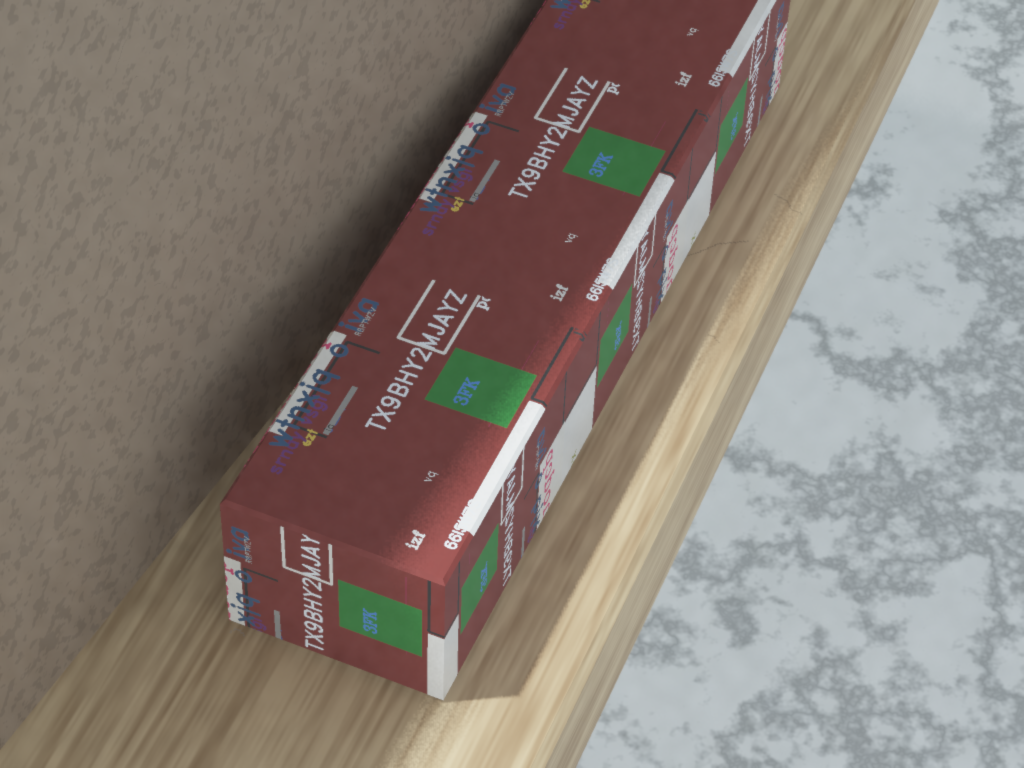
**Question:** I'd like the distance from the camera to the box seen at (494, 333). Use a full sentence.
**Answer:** The box seen at (494, 333) sits 538 mm from the camera.

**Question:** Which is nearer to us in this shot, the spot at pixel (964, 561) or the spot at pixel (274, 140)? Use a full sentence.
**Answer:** Of the spot at pixel (964, 561) and the spot at pixel (274, 140), the shallower in depth is the spot at pixel (274, 140).

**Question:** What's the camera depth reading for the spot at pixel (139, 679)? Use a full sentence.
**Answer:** The range from the camera to the spot at pixel (139, 679) is 528 mm.

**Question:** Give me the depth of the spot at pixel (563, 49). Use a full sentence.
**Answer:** The camera sees the spot at pixel (563, 49) at a depth of 591 mm.

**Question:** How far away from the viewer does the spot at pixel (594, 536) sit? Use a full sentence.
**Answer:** The spot at pixel (594, 536) sits 553 mm from the camera.

